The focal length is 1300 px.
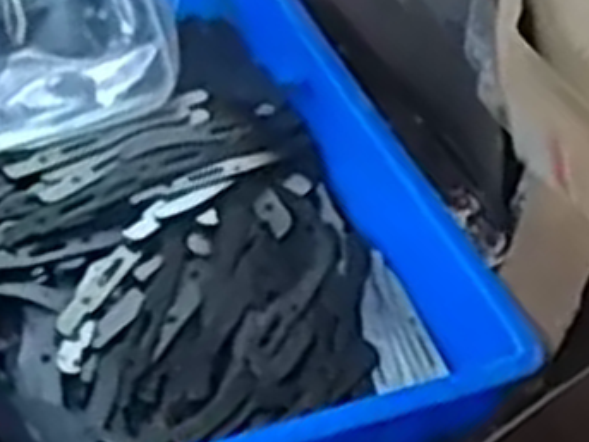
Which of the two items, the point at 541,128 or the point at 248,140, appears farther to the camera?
the point at 248,140

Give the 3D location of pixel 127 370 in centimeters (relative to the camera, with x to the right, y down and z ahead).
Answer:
(-9.6, 8.6, 75.8)

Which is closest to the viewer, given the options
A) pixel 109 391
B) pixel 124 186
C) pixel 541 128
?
pixel 541 128

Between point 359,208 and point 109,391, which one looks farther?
point 359,208

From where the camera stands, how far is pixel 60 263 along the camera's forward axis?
31.63 inches

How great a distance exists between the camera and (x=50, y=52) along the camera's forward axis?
0.851 meters

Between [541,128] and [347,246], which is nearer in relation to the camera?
[541,128]

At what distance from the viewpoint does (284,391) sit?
76.1cm

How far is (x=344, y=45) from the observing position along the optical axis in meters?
0.868

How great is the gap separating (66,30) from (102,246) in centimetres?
14.9

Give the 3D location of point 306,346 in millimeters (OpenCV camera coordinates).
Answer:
(7, 74, 772)

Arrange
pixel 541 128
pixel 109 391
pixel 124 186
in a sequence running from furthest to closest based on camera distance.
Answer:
pixel 124 186 > pixel 109 391 > pixel 541 128

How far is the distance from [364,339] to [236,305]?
0.081 m

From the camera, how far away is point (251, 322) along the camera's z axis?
78.5 cm

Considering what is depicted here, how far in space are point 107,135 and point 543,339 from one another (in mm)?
322

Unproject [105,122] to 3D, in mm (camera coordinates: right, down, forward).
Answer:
(-125, -65, 862)

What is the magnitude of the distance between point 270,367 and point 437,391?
125mm

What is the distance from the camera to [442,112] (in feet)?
2.653

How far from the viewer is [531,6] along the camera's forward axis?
0.610 m

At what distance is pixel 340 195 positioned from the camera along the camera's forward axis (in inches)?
33.00

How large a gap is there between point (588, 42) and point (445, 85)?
0.662ft

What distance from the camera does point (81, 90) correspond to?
2.817 feet

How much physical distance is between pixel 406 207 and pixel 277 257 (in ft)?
0.280
